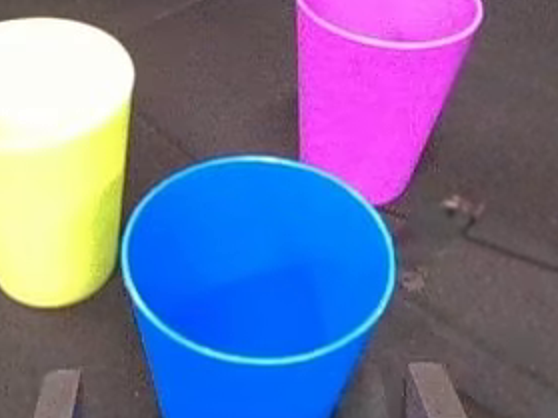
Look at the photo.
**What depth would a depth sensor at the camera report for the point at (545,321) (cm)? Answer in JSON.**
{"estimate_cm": 28.2}

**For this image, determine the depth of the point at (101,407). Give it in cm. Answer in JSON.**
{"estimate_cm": 24.2}

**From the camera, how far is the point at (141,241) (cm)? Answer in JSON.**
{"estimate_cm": 19.3}

